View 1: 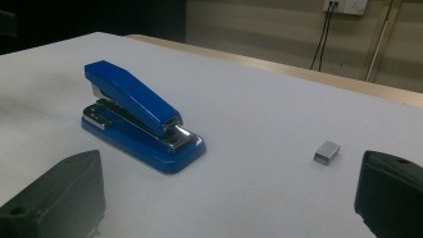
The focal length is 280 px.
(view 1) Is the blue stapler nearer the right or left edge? Left.
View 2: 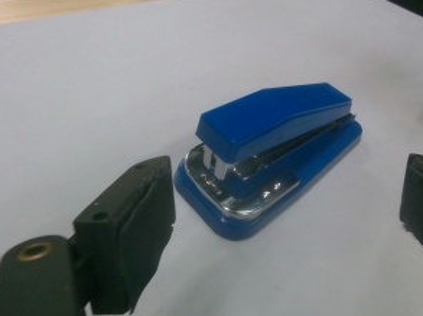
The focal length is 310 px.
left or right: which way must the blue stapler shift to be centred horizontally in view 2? Left.
